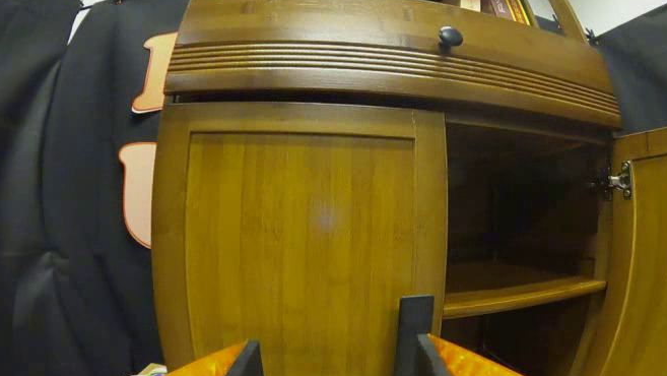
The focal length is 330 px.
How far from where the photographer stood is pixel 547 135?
315 millimetres

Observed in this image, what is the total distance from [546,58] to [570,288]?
0.321m

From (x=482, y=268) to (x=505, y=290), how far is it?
6.77 inches

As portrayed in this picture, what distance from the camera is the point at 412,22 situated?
297 millimetres

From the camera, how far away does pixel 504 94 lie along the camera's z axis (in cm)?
29.2

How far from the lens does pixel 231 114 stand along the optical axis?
277 mm

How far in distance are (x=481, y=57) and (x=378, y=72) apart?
12.4cm

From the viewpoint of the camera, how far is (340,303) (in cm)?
27.6

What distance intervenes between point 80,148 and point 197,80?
2.483 ft

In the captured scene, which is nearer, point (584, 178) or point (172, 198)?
point (172, 198)

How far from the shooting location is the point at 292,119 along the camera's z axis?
0.922 ft

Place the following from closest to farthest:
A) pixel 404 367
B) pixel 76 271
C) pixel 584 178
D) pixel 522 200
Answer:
pixel 404 367
pixel 584 178
pixel 522 200
pixel 76 271

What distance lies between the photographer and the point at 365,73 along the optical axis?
0.925 feet

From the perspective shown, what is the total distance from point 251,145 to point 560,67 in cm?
37.7

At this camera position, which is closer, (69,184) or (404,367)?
(404,367)

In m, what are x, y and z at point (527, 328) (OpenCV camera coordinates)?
(0.357, 0.290, 0.467)

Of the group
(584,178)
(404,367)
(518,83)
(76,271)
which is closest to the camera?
(404,367)

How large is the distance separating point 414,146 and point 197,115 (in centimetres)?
20.3

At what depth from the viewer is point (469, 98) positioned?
0.288m

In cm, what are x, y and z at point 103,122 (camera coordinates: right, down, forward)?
(-68.3, -22.7, 77.1)

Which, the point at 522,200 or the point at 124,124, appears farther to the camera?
the point at 124,124

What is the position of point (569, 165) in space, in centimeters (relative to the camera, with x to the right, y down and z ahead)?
(36.1, -4.3, 40.3)

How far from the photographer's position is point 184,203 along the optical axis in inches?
10.49
